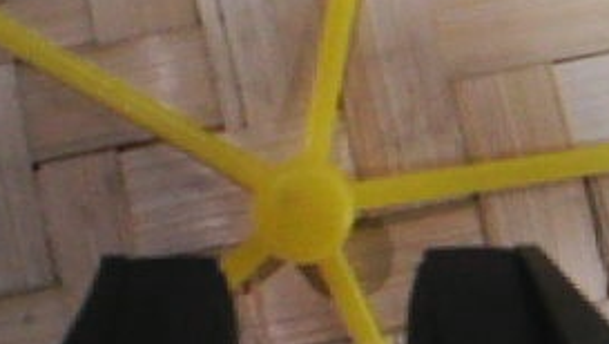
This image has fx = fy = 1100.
is the yellow hub at pixel <304, 208> over 3 cm wide
1: Yes 2: No

2

